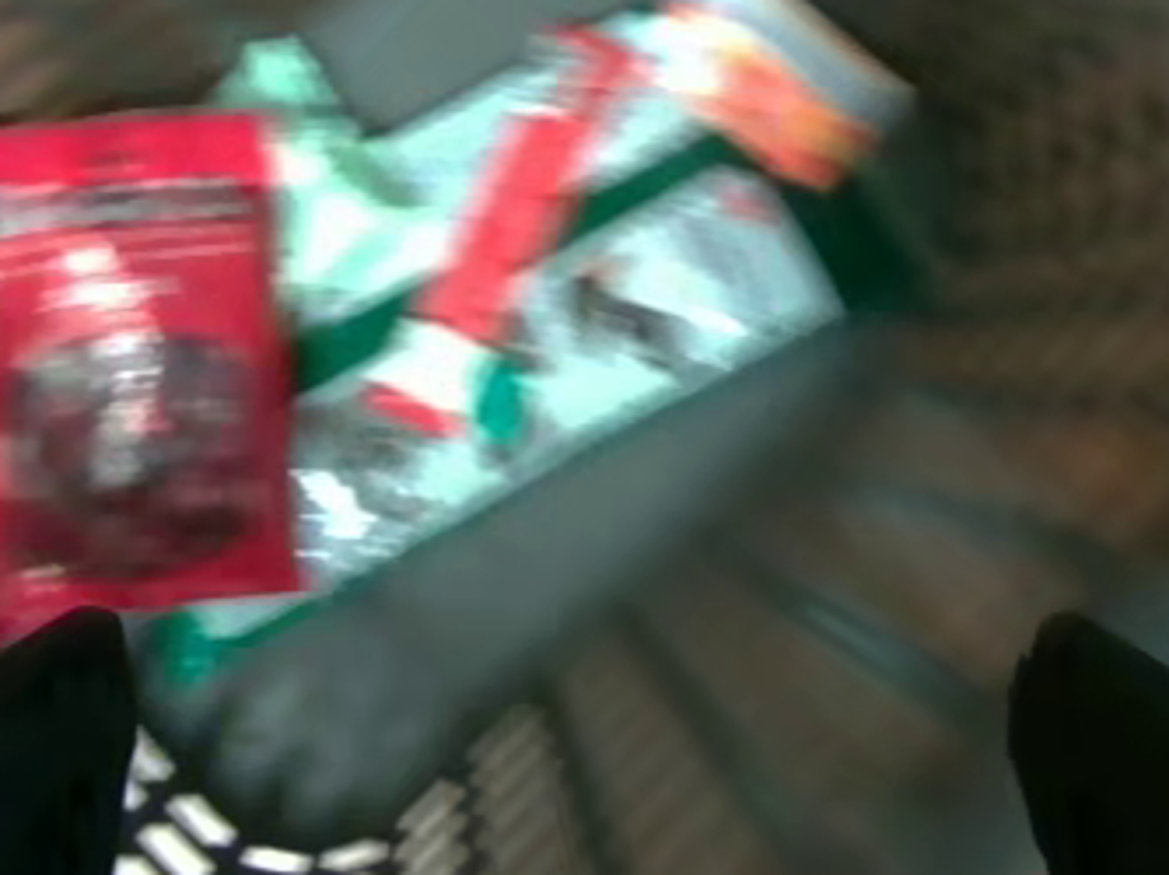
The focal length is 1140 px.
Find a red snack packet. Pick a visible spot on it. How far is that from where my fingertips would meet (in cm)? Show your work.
Where the fingertips would meet: pixel (552, 673), depth ≈ 9.5 cm
Red snack packet: pixel (85, 229), depth ≈ 34.7 cm
Ahead = object depth - fingertip depth = 34.7 - 9.5 = 25.2 cm
Right of the fingertips ≈ -14.5 cm
Down from the fingertips ≈ -4.6 cm
Distance = √(ahead² + right² + down²) = √(25.2² + (-14.5)² + (-4.6)²) = 29.4 cm
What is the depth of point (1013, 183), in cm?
37.0
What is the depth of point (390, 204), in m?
0.404
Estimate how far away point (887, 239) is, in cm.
41.7
